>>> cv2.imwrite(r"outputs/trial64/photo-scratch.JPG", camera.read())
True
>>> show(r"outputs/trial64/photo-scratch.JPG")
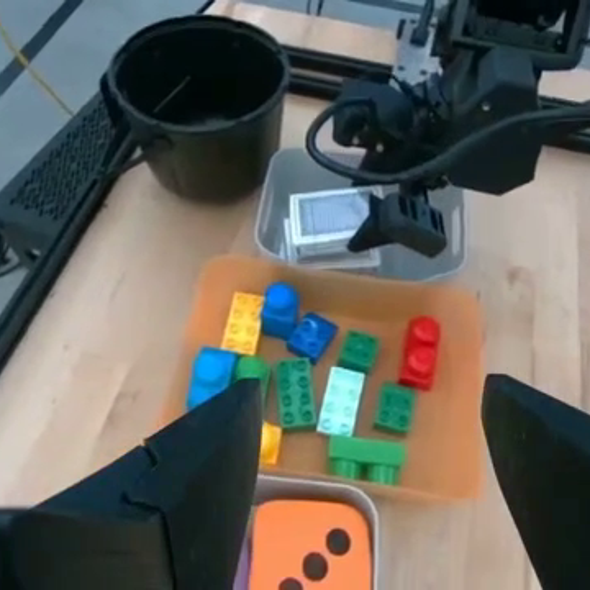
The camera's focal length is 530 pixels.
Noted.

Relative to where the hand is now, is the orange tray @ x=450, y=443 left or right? right
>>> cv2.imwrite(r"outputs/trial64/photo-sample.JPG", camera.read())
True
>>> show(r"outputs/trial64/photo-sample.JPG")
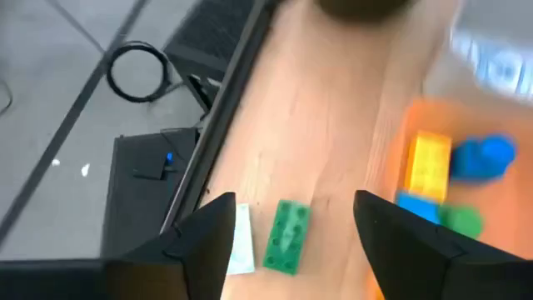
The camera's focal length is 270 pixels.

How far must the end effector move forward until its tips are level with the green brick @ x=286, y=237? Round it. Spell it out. eleven centimetres
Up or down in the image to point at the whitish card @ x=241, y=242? down
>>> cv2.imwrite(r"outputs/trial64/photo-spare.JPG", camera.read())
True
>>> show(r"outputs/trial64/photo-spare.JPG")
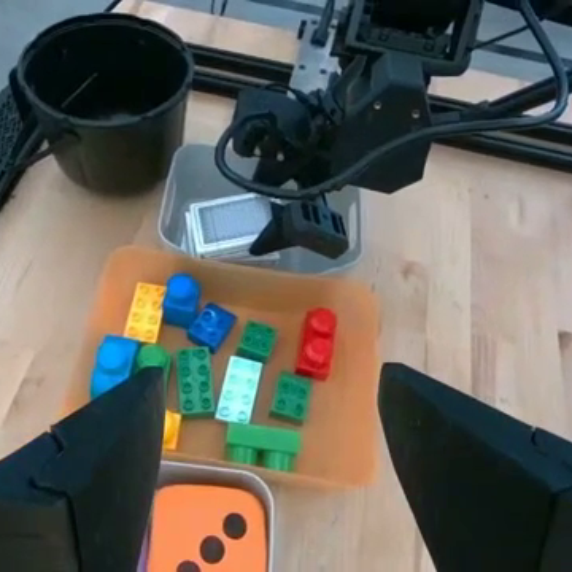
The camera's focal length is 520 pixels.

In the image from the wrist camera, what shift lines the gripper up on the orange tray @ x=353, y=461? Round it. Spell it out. eleven centimetres to the right, twenty-five centimetres down
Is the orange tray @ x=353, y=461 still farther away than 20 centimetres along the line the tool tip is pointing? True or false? true
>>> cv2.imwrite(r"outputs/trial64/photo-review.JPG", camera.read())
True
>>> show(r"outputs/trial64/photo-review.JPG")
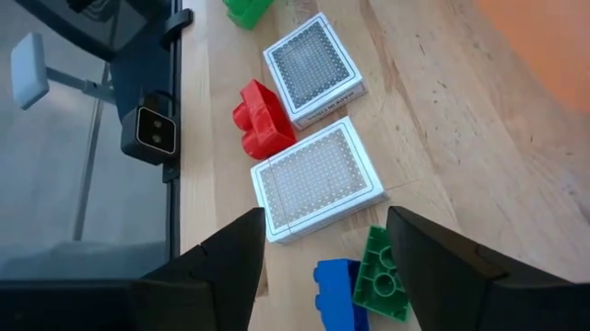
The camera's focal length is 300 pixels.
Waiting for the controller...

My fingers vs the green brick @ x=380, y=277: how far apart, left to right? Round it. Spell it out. four centimetres to the right
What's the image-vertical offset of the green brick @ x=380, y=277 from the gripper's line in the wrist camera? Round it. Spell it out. six centimetres down
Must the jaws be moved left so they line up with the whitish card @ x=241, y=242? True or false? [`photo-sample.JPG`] true
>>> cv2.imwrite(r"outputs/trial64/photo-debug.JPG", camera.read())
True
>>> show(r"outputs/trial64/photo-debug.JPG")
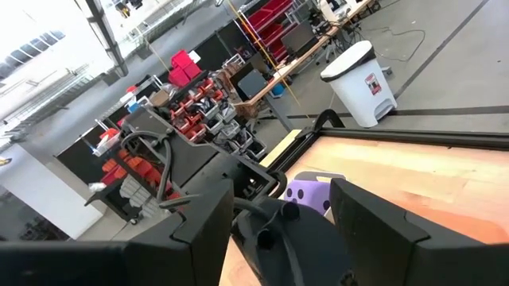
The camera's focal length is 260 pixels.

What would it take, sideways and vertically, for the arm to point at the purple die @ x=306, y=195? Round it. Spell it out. seven centimetres to the right, seventeen centimetres down
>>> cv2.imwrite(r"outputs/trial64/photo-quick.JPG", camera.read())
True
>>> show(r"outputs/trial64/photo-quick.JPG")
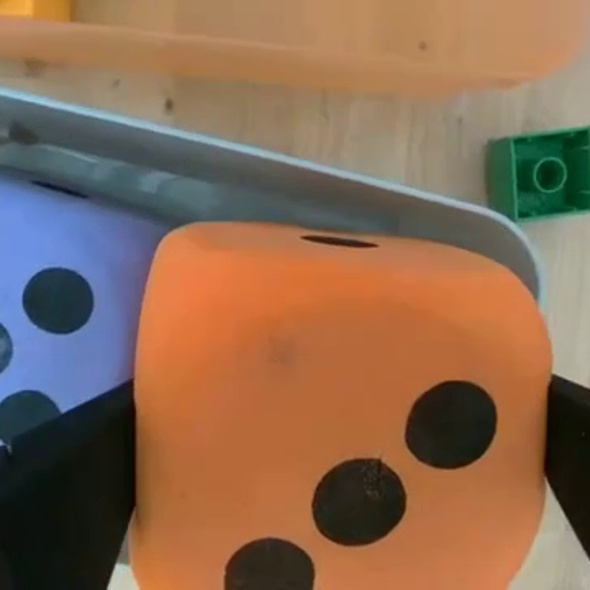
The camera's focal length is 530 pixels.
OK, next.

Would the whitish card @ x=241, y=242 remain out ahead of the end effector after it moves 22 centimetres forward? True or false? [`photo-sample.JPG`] false
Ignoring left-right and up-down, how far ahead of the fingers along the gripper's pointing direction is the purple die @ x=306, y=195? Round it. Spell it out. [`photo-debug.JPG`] twenty-eight centimetres
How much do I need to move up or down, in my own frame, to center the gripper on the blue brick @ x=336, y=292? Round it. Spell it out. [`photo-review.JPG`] seven centimetres down
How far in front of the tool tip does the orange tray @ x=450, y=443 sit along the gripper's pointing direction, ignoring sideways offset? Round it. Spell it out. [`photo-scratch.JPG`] thirty-one centimetres
